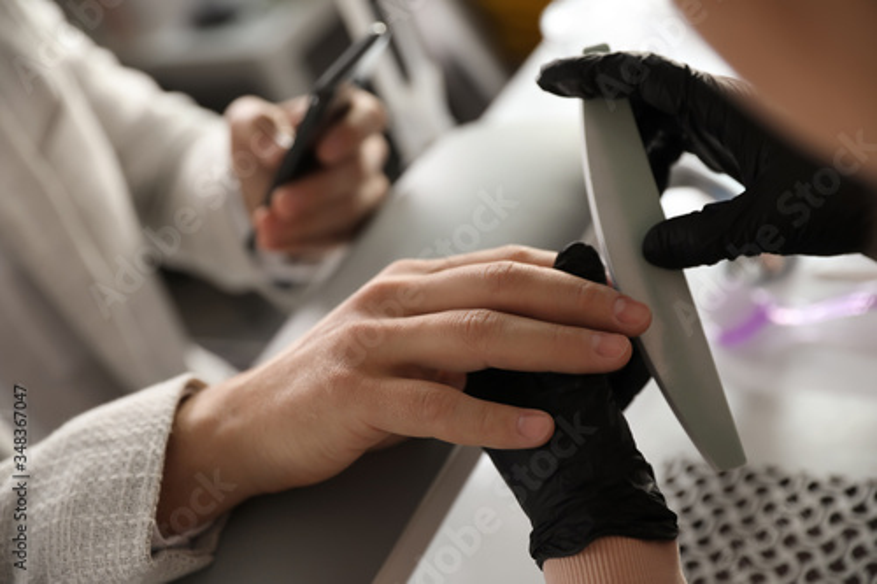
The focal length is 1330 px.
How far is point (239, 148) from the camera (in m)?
0.84
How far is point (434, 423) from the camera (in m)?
0.51
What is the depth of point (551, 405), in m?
0.51
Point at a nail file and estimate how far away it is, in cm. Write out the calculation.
Location: (653, 284)
Edges: (590, 102), (720, 467)
Span in pixels = sqrt((720 - 590)^2 + (467 - 102)^2) = 387 px
True span ≈ 15.0 cm
Depth = focal length * true span / span in pixels = 1330 * 15.0 / 387 = 51.6 cm
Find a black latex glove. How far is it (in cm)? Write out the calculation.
Location: (576, 451)
Edges: (558, 258), (593, 539)
Span in pixels = sqrt((593 - 558)^2 + (539 - 258)^2) = 283 px
True span ≈ 10.5 cm
Depth = focal length * true span / span in pixels = 1330 * 10.5 / 283 = 49.3 cm
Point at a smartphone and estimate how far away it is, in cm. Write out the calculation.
Location: (327, 107)
Edges: (248, 246), (379, 23)
Span in pixels = sqrt((379 - 248)^2 + (246 - 23)^2) = 259 px
True span ≈ 14.2 cm
Depth = focal length * true span / span in pixels = 1330 * 14.2 / 259 = 72.9 cm
